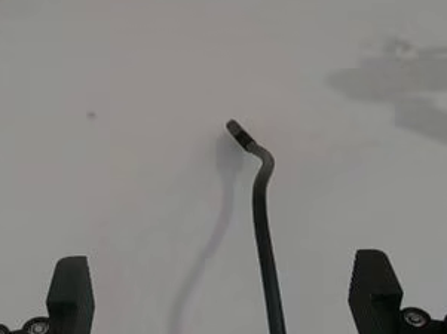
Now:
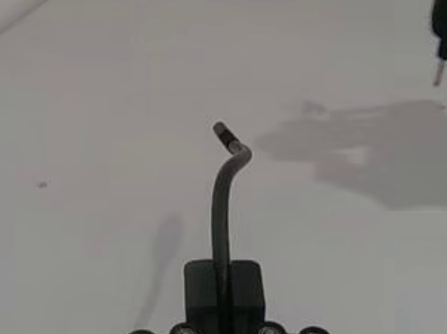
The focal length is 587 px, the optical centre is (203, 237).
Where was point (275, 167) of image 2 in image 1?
[348, 108]
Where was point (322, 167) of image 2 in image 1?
[403, 111]
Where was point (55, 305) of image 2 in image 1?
[97, 242]
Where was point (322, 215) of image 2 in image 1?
[398, 165]
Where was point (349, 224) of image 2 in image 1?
[428, 177]
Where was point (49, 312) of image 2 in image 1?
[91, 249]
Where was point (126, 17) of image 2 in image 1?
out of view
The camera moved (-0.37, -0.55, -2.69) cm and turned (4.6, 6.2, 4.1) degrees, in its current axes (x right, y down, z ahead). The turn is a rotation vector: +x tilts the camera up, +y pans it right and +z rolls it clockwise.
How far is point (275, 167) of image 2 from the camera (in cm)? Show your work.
In image 1: (348, 108)
Lens distortion: small
Without the rotation = (348, 108) rotated by (-4.6, -6.2, -4.1) degrees = (273, 151)
Disparity in y = 151 - 167 = -16 px
Pixels from centre = 151 - 237 = -86 px
Depth = (focal length * move down - pixels from centre * move ahead) / disparity = (587 * (-0.55) - (-86) * (-2.69)) / (-16) = (-322.85 - 231.34) / (-16) = -554.19 / (-16) = 34.6 cm
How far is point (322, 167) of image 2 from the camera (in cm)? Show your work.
In image 1: (403, 111)
Lens distortion: small
Without the rotation = (403, 111) rotated by (-4.6, -6.2, -4.1) degrees = (325, 151)
Disparity in y = 151 - 167 = -16 px
Pixels from centre = 151 - 237 = -86 px
Depth = (focal length * move down - pixels from centre * move ahead) / disparity = (587 * (-0.55) - (-86) * (-2.69)) / (-16) = (-322.85 - 231.34) / (-16) = -554.19 / (-16) = 34.6 cm
